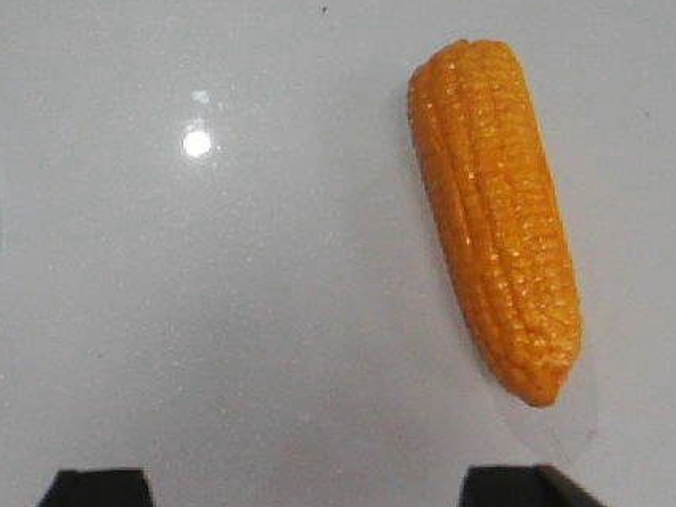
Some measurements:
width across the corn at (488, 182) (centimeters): 4.0
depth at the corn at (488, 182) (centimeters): 27.1
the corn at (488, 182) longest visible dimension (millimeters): 134
